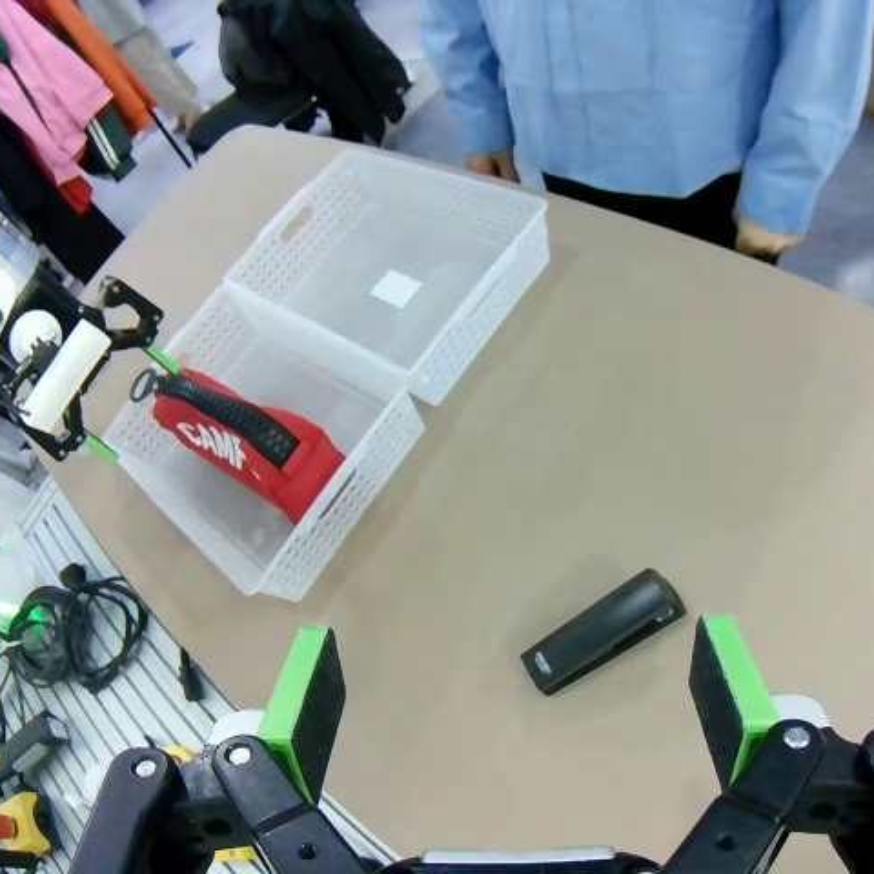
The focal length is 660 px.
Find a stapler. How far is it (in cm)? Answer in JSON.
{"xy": [603, 630], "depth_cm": 42.5}
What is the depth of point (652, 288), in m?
0.594
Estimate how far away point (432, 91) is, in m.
2.465
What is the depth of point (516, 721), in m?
0.461
